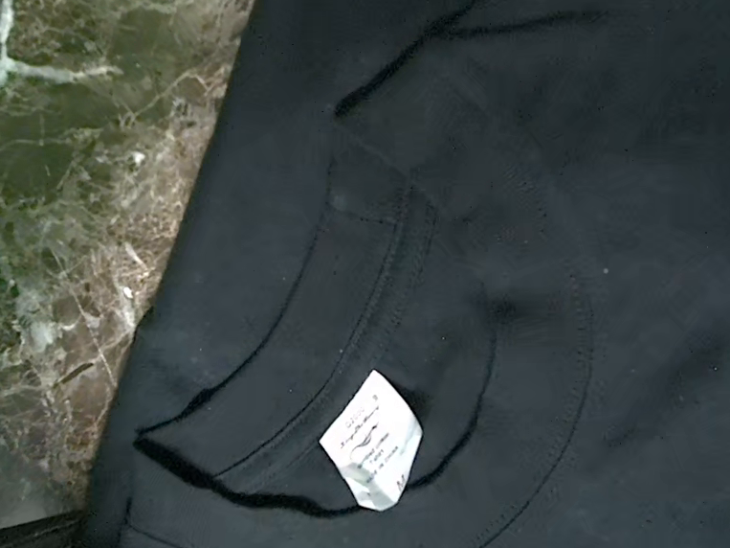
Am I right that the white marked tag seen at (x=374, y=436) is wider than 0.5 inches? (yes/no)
Yes

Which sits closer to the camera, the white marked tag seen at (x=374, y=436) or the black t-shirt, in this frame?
black t-shirt

